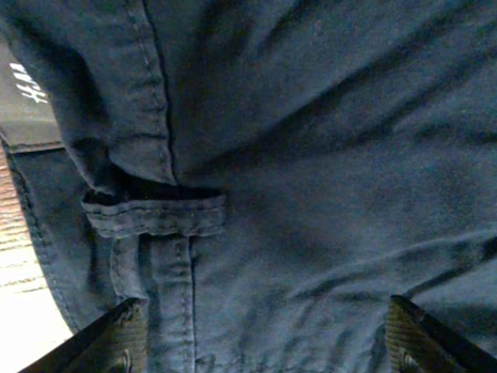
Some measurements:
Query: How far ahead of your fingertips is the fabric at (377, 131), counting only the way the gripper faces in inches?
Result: 2.1
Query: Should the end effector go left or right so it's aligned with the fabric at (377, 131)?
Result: right
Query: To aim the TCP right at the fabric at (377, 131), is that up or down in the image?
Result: up
